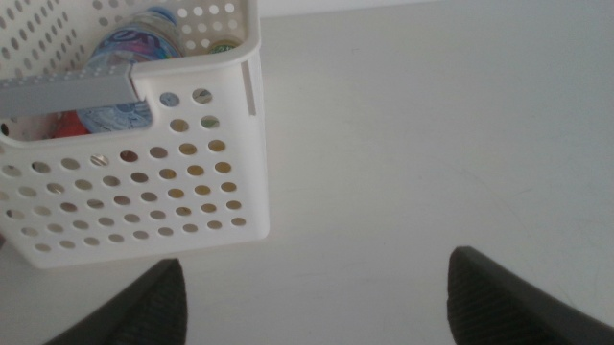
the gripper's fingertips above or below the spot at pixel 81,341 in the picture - above
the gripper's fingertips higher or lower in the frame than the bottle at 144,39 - lower
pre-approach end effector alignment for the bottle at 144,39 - left by 4.7 in, up by 1.9 in
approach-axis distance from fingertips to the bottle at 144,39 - 8.9 in
